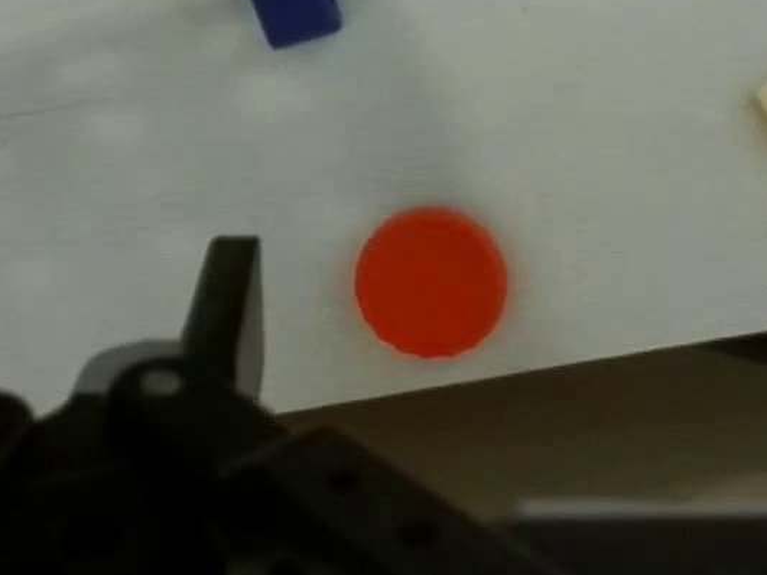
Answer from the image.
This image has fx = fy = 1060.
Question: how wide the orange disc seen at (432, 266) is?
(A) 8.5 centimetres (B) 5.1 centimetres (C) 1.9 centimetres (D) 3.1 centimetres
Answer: D

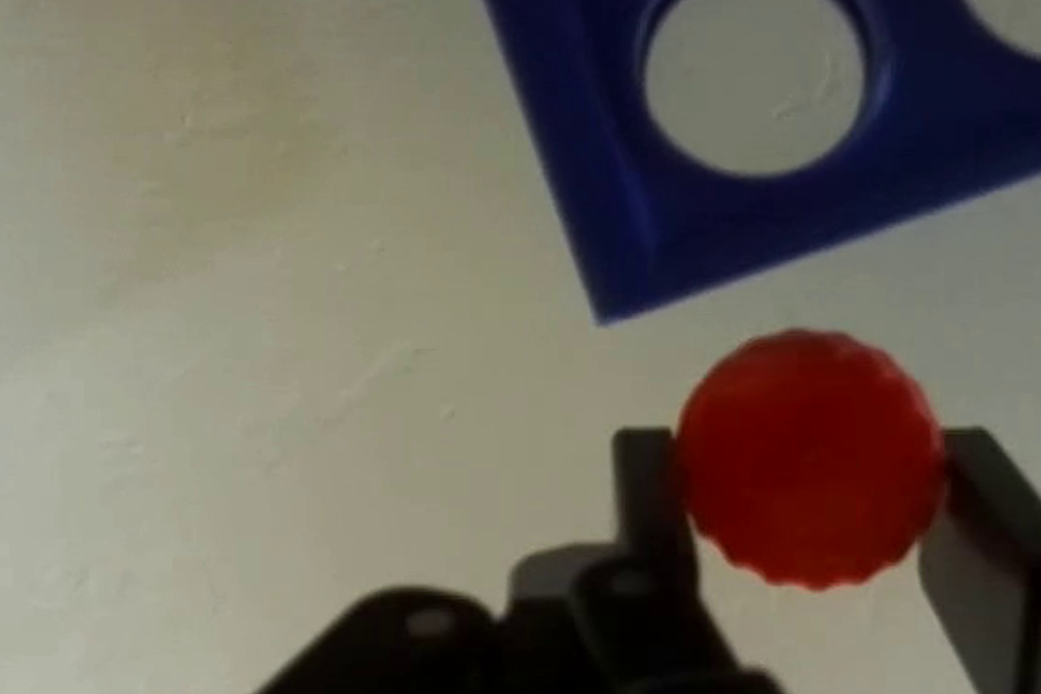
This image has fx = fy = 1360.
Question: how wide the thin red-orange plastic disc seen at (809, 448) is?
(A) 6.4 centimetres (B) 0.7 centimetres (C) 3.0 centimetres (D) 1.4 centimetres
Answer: C

